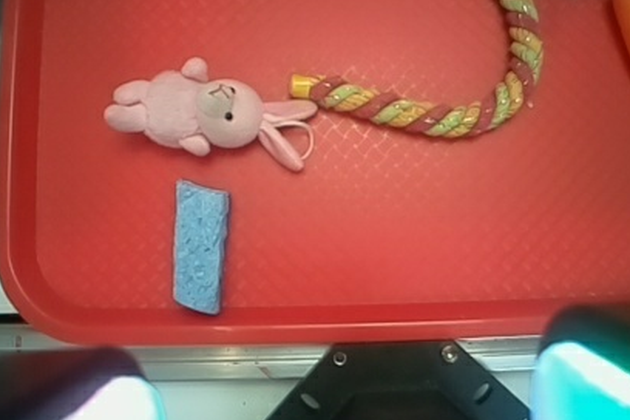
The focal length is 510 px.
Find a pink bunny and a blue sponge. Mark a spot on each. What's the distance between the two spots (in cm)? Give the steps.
Pink bunny: pixel (203, 110), depth ≈ 28.2 cm
Blue sponge: pixel (203, 244), depth ≈ 28.2 cm
Gap across the image ≈ 7.5 cm
Depth gap = 28.2 - 28.2 = 0.0 cm
Straight-line distance = sqrt(gap across the image^2 + depth gap^2) = sqrt(7.5^2 + 0.0^2) = 7.5 cm
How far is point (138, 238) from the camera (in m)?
0.300
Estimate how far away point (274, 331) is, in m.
0.280
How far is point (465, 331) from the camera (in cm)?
28.2
